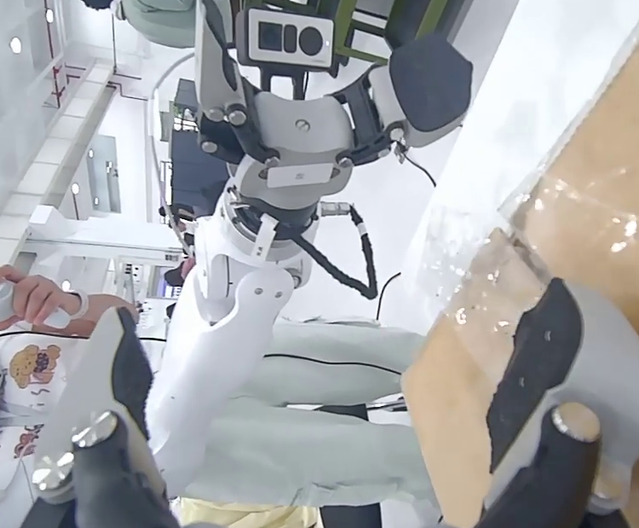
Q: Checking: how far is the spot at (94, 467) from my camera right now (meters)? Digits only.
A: 0.073
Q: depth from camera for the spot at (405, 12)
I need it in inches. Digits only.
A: 59.2
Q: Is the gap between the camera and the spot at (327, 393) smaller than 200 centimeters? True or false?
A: true
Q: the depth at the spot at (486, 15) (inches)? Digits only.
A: 52.4
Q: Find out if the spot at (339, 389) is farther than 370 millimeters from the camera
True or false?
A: true
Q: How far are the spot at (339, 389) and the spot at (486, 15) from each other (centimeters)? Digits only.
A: 130.3
